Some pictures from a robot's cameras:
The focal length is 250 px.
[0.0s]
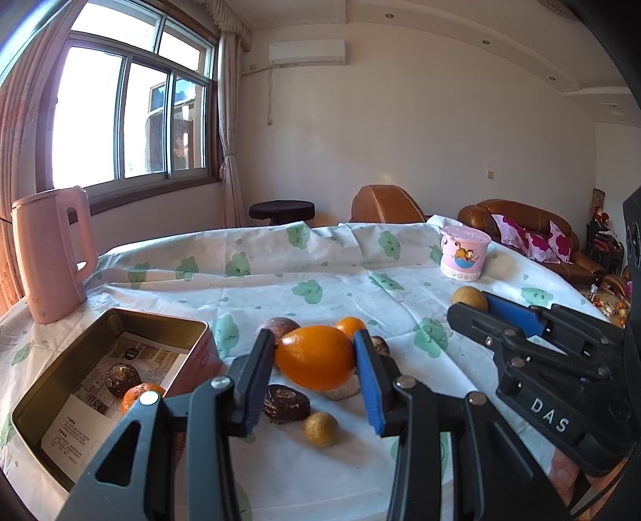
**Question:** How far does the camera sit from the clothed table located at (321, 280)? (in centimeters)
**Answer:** 38.6

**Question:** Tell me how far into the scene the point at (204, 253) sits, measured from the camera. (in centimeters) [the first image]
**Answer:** 40.3

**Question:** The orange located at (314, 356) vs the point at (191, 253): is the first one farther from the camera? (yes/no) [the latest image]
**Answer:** No

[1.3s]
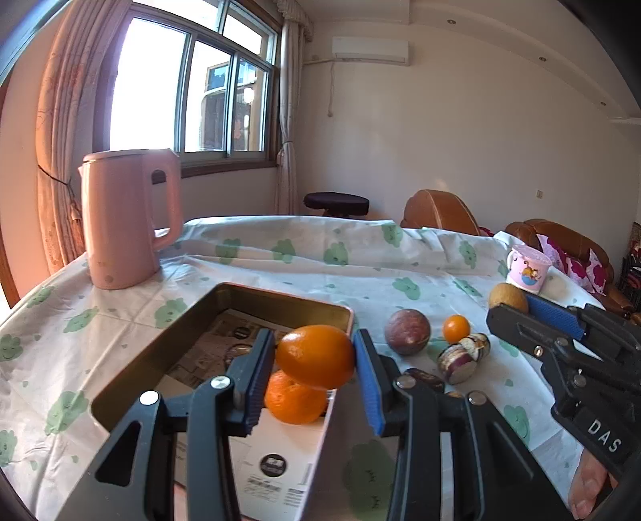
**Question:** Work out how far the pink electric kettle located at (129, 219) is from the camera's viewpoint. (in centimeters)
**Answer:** 28.6

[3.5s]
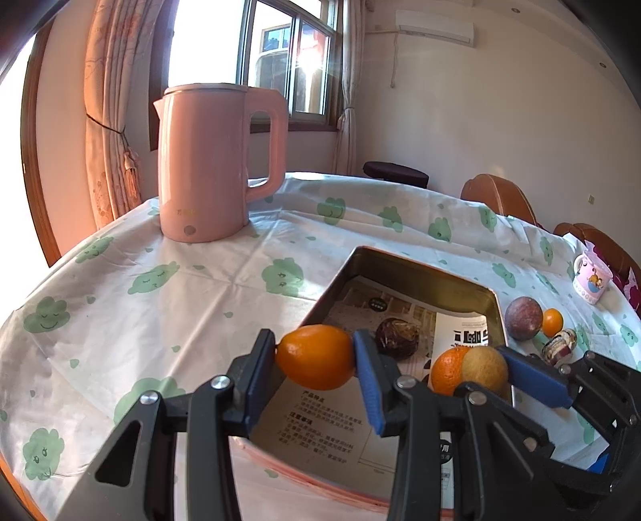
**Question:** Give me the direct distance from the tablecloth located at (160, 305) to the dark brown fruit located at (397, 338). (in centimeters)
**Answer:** 21.3

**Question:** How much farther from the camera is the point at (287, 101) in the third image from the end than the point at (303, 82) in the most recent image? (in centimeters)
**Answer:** 56.1

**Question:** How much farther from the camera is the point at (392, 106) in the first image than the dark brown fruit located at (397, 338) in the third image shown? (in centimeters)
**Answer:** 180.4

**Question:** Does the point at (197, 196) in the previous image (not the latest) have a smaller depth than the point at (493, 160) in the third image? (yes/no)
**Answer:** Yes

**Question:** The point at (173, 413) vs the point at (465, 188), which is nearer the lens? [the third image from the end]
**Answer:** point at (173, 413)

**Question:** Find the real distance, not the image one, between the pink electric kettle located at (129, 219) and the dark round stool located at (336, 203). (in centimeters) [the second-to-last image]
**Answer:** 184.4

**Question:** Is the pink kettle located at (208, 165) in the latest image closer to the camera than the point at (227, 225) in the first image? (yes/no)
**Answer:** Yes

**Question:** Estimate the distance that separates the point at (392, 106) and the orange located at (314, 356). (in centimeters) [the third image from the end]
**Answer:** 268.6

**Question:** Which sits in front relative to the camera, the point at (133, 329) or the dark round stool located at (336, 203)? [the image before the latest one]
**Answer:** point at (133, 329)

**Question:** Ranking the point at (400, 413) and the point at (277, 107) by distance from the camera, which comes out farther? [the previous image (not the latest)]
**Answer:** point at (277, 107)

